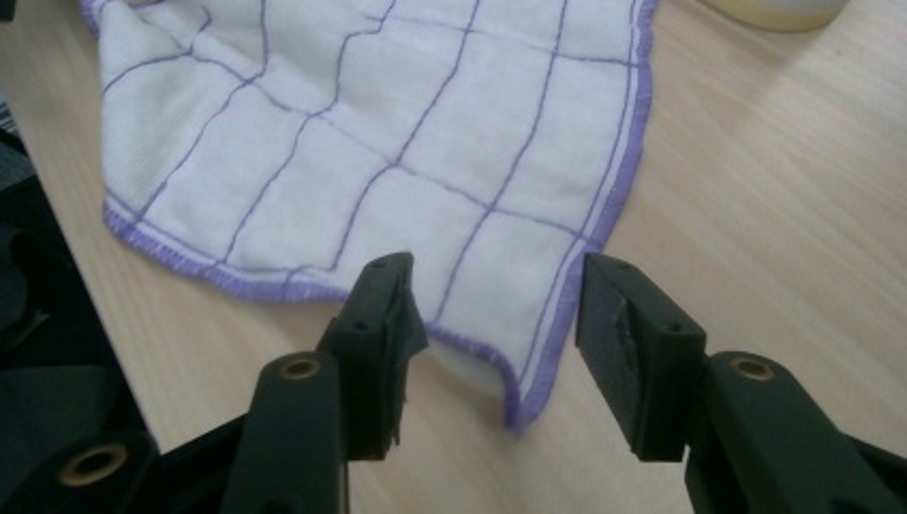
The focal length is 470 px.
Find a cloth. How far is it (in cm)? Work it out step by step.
Position in the image: (339, 133)
Edges: (105, 215), (617, 215)
Size in the image = 617 - 105 = 512 px
Real size ~ 20.1 cm
Distance from the camera = focal length * real size / size in the image = 470 * 20.1 / 512 = 18.5 cm
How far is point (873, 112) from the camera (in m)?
0.197
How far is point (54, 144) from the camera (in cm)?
20.7
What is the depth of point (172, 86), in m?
0.208
